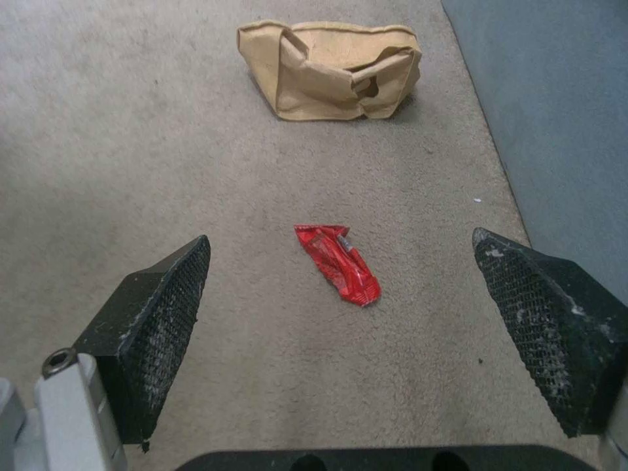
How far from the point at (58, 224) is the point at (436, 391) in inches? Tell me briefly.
About 11.6 in, straight-line.
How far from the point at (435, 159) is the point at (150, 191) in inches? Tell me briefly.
About 11.2 in, straight-line.
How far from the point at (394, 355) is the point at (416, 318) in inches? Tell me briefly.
About 1.3 in, straight-line.
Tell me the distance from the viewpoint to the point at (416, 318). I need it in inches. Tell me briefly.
Estimated at 10.0 in.
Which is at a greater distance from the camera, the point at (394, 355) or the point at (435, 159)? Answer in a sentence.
The point at (435, 159) is further away.
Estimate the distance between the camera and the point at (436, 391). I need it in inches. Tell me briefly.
Estimated at 9.0 in.
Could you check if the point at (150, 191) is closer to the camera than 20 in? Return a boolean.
True
